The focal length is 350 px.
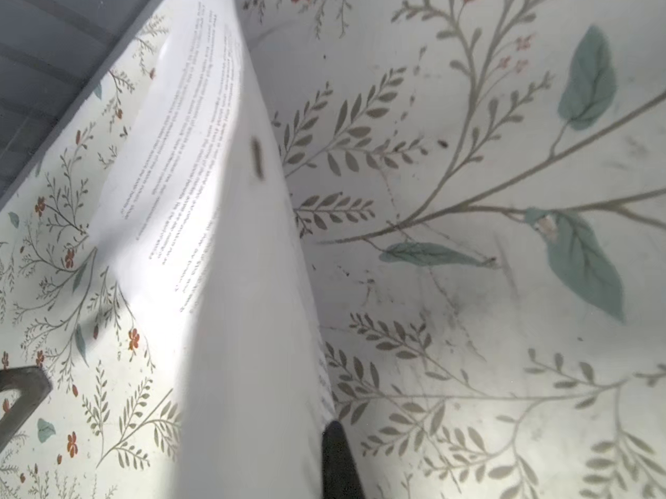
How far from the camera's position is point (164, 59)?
22.3 centimetres

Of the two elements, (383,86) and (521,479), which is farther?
(383,86)

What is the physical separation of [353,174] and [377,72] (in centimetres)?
4.2

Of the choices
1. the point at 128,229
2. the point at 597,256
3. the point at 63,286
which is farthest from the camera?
the point at 63,286

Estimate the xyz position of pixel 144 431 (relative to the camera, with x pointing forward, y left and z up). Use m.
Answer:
(0.221, 0.118, -0.106)

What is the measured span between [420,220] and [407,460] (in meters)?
0.087

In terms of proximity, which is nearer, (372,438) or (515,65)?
(515,65)

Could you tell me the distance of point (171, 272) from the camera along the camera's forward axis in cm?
20.7

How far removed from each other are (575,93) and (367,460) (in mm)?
147

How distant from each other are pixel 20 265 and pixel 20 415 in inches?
8.06

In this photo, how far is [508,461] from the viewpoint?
12.2 cm

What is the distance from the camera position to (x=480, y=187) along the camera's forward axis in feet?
0.426

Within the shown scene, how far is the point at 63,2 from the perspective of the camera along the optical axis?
0.259 meters

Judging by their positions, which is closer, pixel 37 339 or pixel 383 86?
pixel 383 86

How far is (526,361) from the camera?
120 millimetres

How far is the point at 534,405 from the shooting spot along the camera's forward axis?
11.9 centimetres

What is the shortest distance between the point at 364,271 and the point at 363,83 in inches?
3.06

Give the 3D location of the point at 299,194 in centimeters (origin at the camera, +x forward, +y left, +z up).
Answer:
(17.1, 1.7, 2.5)

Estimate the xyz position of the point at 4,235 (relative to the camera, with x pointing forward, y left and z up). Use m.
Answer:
(0.349, 0.333, 0.013)

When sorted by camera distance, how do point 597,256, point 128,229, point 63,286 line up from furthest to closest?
point 63,286
point 128,229
point 597,256

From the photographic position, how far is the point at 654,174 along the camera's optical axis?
106 mm

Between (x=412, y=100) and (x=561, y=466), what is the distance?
13.1cm

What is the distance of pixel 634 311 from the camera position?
0.107 metres
